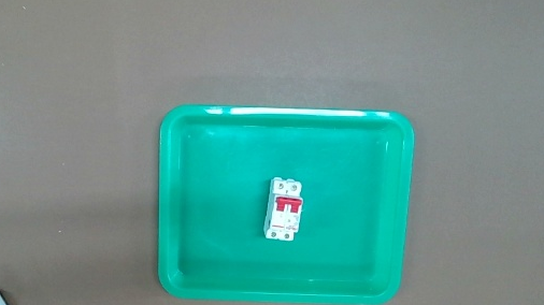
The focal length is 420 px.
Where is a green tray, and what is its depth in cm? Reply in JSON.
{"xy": [191, 214], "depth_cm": 58.9}
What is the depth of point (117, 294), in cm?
60.9
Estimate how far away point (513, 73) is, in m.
0.548
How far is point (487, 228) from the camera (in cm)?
57.8
